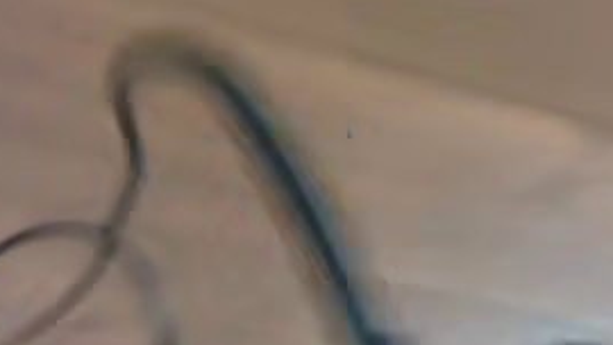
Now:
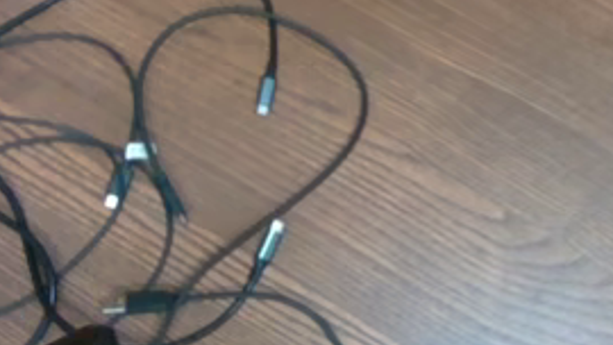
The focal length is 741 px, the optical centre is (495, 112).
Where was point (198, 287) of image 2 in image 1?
out of view
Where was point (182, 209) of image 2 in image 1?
out of view
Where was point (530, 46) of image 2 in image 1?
[457, 227]
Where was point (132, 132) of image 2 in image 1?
out of view
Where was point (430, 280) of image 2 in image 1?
out of view
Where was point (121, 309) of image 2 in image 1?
out of view
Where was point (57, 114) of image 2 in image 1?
out of view
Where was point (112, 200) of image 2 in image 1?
out of view
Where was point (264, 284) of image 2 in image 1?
out of view
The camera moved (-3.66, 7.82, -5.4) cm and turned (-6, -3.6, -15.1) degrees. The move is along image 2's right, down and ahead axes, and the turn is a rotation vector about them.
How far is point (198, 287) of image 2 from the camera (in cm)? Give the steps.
In image 1: out of view, so can't triangulate
Estimated depth ≈ 49.3 cm
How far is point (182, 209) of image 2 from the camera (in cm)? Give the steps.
In image 1: out of view, so can't triangulate
Estimated depth ≈ 50.7 cm
